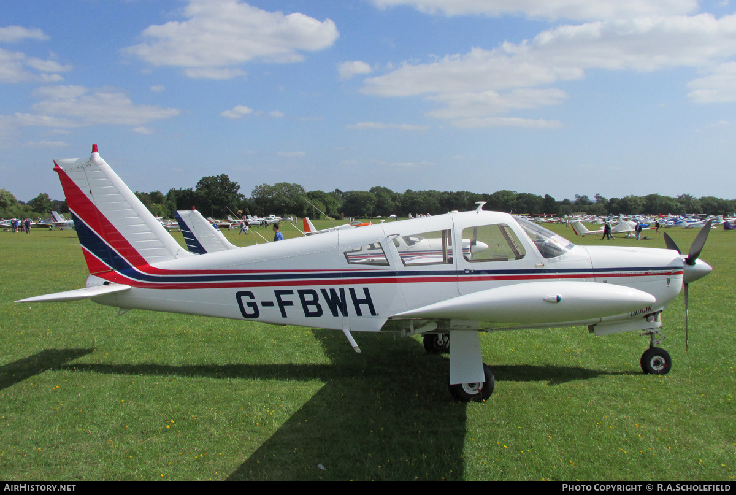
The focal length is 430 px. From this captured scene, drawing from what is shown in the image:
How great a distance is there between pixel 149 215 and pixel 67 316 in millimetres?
4820

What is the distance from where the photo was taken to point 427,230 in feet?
17.8

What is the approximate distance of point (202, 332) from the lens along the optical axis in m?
8.35

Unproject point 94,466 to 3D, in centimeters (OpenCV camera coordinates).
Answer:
(-246, 197, 389)

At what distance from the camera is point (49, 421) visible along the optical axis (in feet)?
15.3

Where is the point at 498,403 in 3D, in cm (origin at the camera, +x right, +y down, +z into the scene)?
(156, 186, 516)

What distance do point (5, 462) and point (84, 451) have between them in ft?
2.04

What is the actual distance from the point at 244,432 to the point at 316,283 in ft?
6.21

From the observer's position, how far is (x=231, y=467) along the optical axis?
153 inches

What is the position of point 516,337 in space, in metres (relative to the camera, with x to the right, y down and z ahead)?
(2.74, 1.65, 7.96)

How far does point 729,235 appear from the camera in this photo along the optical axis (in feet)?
137

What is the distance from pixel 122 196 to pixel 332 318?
3.59 metres

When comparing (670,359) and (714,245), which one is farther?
(714,245)

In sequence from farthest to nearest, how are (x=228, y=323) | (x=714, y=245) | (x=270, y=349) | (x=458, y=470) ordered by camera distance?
(x=714, y=245) > (x=228, y=323) > (x=270, y=349) > (x=458, y=470)

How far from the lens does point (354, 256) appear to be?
547cm

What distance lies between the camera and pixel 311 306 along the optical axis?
5570mm

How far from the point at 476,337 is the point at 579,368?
2.14 meters

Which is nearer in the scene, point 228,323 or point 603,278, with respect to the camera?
point 603,278

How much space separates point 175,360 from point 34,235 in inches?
2002

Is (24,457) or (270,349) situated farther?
(270,349)

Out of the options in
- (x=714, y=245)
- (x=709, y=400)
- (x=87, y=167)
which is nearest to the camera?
(x=709, y=400)

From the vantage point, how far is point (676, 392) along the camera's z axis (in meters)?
5.38

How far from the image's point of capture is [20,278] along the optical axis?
1453 centimetres
